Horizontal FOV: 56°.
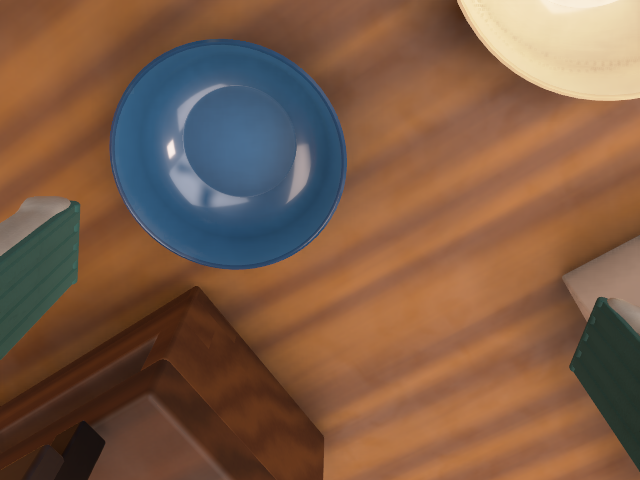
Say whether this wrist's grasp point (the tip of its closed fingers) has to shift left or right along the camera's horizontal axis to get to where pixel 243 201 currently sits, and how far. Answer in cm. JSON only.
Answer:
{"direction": "left", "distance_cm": 5.3}

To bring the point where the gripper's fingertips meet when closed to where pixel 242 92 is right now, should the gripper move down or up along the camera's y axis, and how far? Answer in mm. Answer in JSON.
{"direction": "up", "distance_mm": 101}

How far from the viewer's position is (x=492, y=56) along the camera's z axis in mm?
354

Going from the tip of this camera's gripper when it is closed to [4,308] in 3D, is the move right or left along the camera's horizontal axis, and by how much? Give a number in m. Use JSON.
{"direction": "left", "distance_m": 0.072}

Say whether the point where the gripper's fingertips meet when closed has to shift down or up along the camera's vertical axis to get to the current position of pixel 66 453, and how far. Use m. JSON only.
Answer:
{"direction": "down", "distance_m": 0.086}

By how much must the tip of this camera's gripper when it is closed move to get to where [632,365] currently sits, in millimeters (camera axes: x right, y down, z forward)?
(73, 18, -22)

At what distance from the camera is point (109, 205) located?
39.7cm

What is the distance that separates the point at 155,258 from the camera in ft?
1.35

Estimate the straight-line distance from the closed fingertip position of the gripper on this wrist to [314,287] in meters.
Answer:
0.25

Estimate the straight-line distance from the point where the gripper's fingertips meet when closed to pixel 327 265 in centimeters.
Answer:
23.9

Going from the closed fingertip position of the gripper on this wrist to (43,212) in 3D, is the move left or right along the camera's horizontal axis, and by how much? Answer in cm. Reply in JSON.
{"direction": "left", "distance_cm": 7.3}

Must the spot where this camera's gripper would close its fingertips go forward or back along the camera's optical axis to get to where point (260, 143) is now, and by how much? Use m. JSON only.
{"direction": "forward", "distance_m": 0.199}

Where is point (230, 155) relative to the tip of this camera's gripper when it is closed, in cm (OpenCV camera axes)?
(-6.0, -6.5, 20.2)

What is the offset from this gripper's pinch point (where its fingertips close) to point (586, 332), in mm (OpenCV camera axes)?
(71, 13, 0)

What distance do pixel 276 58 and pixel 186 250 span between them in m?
0.12

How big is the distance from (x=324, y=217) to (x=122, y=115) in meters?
0.12

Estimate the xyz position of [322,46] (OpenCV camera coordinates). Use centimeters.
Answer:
(0.1, -11.3, 35.4)

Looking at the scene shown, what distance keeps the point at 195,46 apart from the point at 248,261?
0.12 metres

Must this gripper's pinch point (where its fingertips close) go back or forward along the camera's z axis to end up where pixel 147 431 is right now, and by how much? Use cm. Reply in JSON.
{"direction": "forward", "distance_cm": 14.7}

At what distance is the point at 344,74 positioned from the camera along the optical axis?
36.0 centimetres
